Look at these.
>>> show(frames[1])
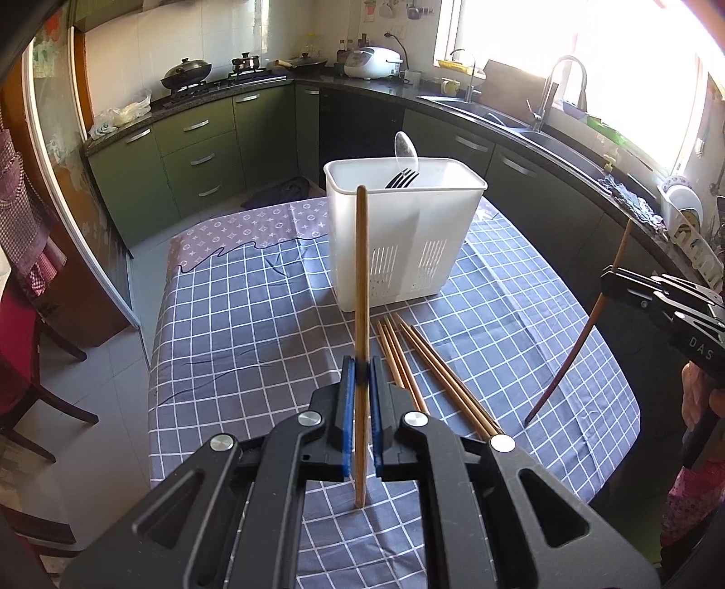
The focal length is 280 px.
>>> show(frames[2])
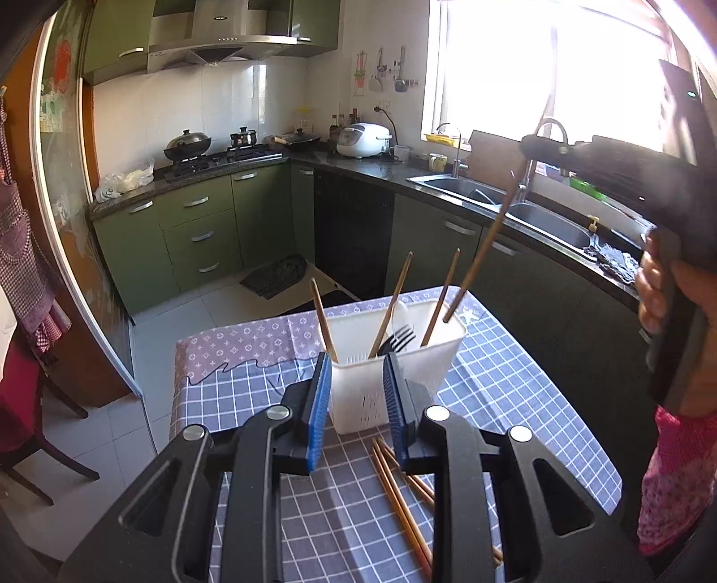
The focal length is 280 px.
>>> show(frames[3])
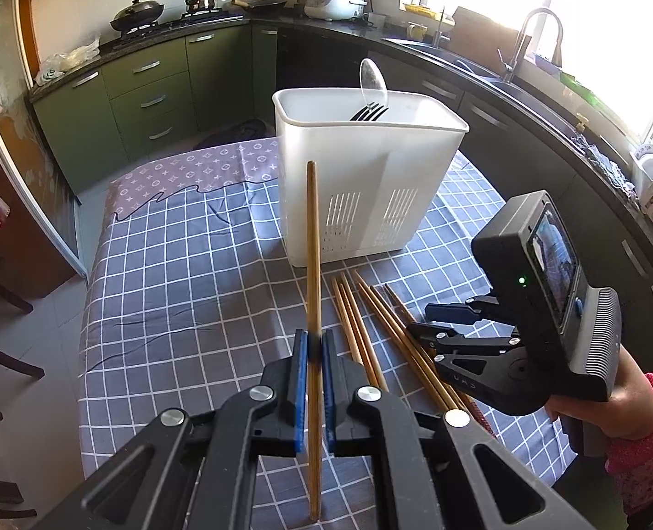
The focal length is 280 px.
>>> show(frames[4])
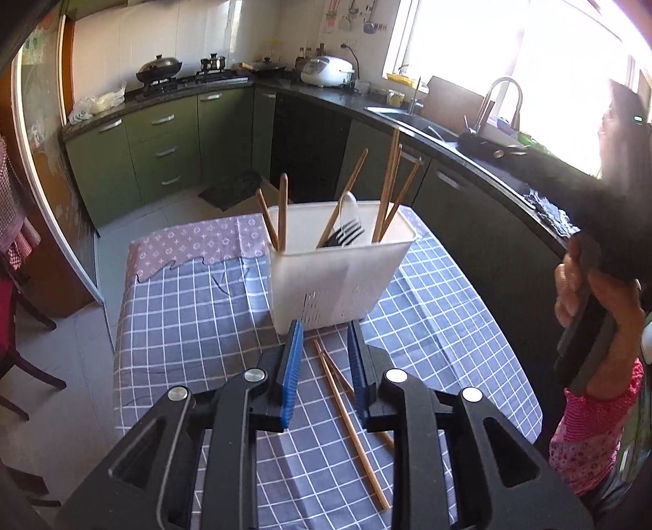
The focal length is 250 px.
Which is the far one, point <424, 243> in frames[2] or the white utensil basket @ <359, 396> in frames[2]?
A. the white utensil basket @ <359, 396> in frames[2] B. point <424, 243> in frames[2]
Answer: B.
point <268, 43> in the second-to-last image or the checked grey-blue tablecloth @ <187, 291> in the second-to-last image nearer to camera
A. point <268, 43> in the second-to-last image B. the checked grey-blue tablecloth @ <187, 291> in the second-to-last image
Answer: B.
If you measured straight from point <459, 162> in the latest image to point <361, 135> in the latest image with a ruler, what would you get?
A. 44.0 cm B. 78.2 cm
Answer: A.
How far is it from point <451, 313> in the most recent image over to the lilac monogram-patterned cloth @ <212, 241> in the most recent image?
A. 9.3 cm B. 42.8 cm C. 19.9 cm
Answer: B.
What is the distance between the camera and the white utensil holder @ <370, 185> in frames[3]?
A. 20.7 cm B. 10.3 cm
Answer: A.
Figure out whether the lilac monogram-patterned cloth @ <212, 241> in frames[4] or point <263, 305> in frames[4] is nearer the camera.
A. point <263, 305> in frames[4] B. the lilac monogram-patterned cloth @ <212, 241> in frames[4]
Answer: A.
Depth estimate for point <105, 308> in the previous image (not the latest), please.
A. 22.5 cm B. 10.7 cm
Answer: A.
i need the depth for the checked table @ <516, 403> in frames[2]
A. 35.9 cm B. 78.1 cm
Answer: A.
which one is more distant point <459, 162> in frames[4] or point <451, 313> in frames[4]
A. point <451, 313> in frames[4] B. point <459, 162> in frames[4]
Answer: B.
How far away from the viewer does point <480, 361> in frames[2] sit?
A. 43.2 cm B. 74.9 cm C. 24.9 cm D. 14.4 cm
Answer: A.
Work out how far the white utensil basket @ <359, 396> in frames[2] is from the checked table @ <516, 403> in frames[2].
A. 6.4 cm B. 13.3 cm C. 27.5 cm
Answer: C.
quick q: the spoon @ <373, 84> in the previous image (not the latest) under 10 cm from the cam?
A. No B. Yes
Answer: A.
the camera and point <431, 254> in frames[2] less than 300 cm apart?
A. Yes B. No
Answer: A.
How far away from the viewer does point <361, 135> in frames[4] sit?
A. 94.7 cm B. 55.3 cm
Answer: A.
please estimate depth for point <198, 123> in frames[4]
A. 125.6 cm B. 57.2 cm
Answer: A.
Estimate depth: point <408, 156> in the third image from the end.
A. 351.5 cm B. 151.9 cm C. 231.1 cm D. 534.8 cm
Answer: B.
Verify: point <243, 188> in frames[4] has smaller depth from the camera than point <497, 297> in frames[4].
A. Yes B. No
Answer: B.
